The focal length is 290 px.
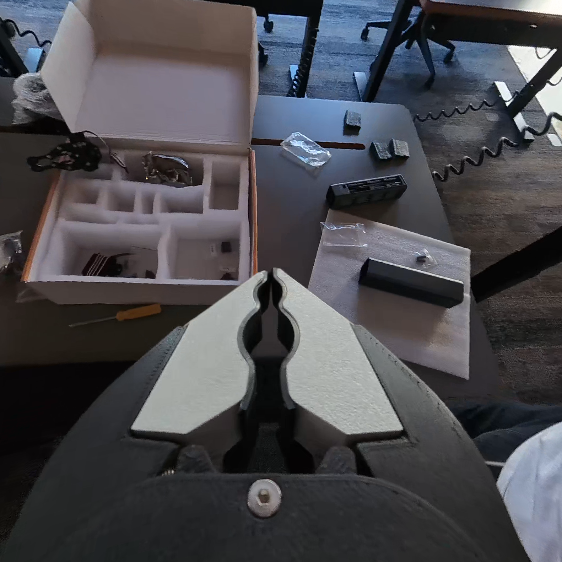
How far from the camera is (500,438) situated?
429 mm

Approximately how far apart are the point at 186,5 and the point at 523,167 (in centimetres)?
208.6

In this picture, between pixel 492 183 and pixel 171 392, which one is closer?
pixel 171 392

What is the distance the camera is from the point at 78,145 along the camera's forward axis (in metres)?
0.472

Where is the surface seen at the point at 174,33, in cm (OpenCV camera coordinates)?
(-23.2, -52.5, 64.6)

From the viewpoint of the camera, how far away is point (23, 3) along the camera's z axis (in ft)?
6.287

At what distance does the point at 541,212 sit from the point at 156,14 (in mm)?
2057

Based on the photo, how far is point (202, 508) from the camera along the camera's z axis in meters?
0.046

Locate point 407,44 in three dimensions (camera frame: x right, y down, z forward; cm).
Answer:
(86.0, -161.1, 212.8)

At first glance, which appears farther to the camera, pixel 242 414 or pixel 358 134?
pixel 358 134

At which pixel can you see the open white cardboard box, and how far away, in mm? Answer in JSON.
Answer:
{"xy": [153, 68], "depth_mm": 622}

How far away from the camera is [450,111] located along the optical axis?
79.06 inches

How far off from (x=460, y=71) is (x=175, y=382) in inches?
115.78

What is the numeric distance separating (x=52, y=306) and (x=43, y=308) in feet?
0.042

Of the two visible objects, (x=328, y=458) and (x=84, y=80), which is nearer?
(x=328, y=458)

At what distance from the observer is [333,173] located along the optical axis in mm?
676

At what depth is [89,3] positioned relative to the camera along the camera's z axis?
598 millimetres

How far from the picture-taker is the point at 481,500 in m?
0.052
